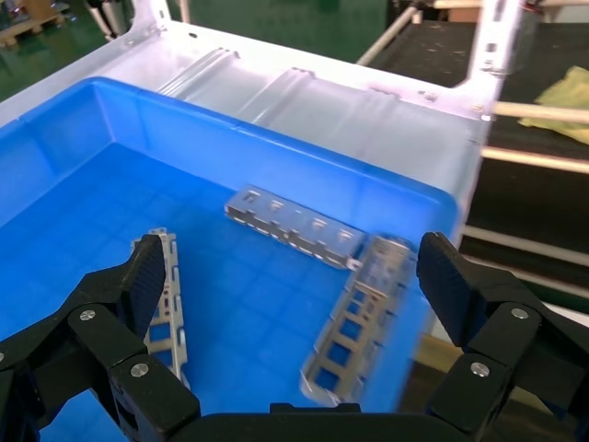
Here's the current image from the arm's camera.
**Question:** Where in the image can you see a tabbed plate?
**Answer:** (295, 226)

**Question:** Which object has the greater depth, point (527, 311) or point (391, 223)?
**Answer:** point (391, 223)

